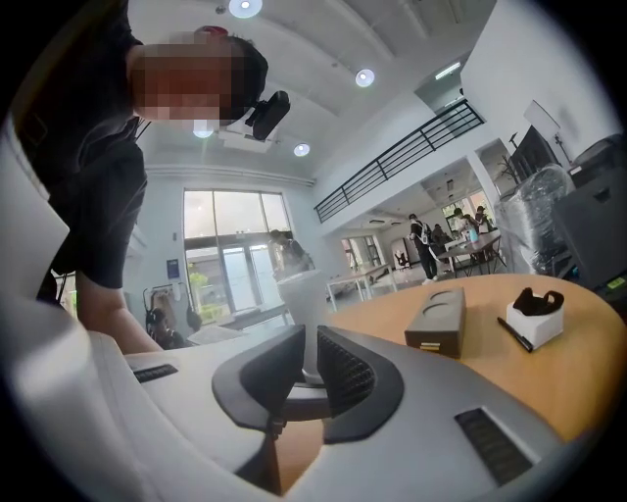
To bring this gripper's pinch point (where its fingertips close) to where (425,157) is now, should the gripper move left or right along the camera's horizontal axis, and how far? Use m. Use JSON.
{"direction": "right", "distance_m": 3.297}

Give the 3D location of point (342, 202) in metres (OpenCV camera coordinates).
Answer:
(1.198, -1.976, 6.003)

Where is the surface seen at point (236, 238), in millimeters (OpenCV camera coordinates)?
(-2816, -381, 4990)

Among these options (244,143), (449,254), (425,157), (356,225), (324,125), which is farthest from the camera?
(356,225)

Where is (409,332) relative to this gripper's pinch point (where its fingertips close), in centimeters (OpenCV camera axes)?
(25.2, 16.1, 20.1)

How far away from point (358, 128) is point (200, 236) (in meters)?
7.121

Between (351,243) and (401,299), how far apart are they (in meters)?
7.260

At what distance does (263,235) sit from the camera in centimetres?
566.5

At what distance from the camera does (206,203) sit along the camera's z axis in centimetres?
450.0

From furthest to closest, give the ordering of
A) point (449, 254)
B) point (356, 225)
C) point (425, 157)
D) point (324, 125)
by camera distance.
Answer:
1. point (356, 225)
2. point (324, 125)
3. point (425, 157)
4. point (449, 254)

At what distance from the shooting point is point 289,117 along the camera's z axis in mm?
4241

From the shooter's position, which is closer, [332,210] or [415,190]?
[415,190]

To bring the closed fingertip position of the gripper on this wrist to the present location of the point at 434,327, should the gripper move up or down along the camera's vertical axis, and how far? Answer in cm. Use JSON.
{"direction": "down", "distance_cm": 13.7}

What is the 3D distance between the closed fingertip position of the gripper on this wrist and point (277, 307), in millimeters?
1954

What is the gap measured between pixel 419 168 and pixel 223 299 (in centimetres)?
734.2

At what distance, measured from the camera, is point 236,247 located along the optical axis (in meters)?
4.918

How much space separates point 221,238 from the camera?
465.5cm

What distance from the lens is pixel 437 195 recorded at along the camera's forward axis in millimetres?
5214

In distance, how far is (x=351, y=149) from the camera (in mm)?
5236

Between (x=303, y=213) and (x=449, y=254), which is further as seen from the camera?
(x=303, y=213)

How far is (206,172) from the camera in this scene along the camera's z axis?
4239 mm

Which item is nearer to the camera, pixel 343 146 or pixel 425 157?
pixel 425 157

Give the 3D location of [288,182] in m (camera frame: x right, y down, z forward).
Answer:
(-1.189, -3.093, 6.469)

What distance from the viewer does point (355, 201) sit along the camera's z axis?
5487mm

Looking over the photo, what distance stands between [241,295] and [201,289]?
4.337 ft

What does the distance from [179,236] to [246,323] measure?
13.497 ft

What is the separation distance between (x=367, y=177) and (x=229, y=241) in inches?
216.93
